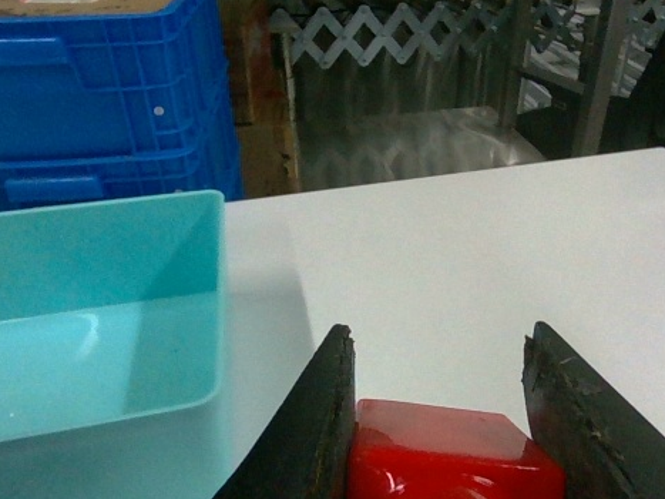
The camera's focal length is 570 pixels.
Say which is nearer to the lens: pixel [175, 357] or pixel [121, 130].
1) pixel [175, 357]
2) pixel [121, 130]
1
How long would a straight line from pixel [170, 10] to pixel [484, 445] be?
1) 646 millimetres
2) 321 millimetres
1
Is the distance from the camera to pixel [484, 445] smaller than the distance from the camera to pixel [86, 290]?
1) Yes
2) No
1
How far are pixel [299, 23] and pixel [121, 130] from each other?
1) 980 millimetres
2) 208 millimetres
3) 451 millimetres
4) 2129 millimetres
1
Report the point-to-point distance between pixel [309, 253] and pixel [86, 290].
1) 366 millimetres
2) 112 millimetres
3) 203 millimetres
3
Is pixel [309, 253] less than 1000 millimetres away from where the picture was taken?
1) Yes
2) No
1
